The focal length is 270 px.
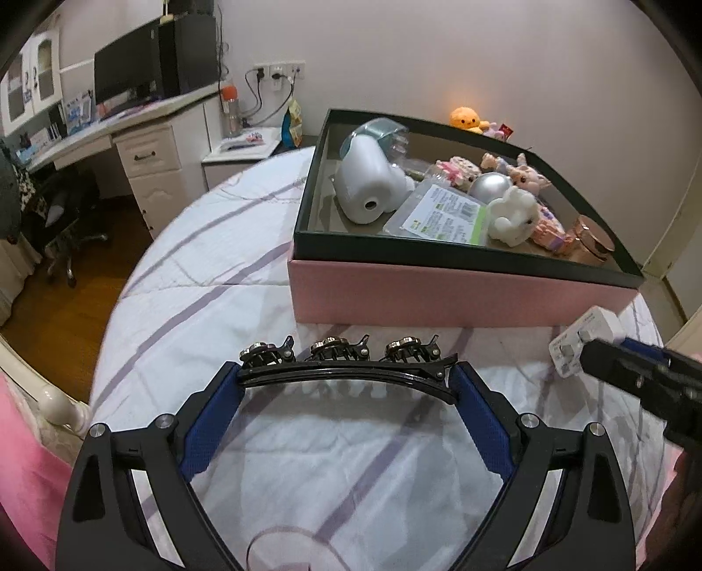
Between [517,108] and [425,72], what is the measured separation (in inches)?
20.72

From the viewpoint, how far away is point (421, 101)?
3.355ft

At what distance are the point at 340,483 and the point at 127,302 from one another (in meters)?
0.169

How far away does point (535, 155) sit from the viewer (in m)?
0.262

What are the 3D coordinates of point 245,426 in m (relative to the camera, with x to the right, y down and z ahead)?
(-0.044, 0.061, 0.103)

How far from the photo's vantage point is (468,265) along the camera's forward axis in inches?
4.45

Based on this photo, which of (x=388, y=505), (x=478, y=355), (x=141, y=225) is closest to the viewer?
(x=388, y=505)

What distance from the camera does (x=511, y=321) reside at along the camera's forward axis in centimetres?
14.5

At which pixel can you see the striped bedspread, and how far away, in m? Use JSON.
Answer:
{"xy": [307, 462], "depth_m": 0.096}

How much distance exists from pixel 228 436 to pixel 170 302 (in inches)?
3.54

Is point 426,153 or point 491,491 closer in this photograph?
point 491,491

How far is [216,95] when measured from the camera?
871 mm

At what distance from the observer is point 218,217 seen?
7.82 inches

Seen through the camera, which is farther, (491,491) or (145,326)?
(145,326)

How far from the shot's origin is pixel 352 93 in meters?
1.020

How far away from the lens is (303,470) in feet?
0.307

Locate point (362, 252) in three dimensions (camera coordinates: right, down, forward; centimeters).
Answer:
(0.7, -1.5, 11.0)

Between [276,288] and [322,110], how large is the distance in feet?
4.161
